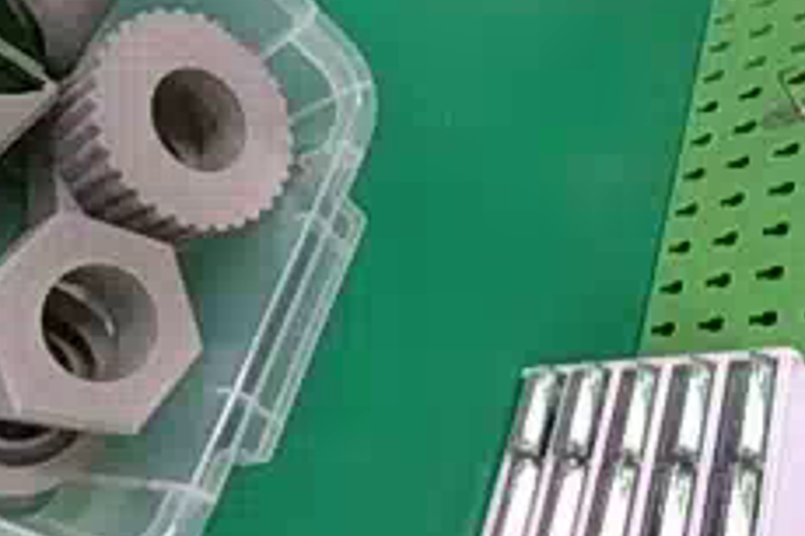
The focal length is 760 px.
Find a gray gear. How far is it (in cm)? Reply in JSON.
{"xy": [190, 138], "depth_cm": 39.8}
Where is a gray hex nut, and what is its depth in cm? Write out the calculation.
Position in the image: (78, 253)
Edges: (42, 223), (111, 432)
Apparent span = √((111 − 42)² + (432 − 223)²) = 220 px
Real span ≈ 9.0 cm
Distance from the camera = focal length × real span ÷ apparent span = 760 × 9.0 ÷ 220 = 31.1 cm
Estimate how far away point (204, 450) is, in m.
0.31
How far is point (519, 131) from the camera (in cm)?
68.8
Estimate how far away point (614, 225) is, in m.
0.77
